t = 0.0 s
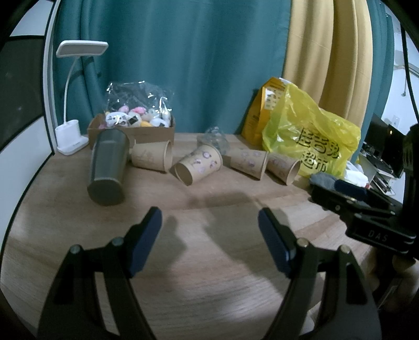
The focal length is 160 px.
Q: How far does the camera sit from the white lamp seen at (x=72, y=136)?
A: 34.6 cm
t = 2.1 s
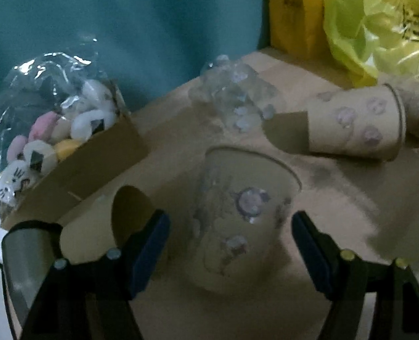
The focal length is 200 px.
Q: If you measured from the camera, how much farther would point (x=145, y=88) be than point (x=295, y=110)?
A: 8.4 cm
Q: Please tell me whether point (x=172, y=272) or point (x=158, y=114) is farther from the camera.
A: Point (x=158, y=114)
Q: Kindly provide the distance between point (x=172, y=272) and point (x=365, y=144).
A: 18.6 cm
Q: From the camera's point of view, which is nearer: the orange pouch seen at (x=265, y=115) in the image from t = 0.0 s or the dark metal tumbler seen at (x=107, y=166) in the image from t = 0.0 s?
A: The dark metal tumbler
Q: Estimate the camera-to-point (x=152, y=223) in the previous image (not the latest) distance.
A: 9.7 cm
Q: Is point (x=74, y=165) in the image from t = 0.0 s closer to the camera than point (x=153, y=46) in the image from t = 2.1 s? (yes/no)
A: No
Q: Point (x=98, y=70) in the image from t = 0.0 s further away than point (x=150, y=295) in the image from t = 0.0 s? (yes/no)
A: Yes
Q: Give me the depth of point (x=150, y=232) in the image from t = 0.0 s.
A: 9.2 cm
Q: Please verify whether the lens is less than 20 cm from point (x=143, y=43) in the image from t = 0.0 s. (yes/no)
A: No
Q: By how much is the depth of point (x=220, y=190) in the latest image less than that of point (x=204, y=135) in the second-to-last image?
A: 36.6 cm
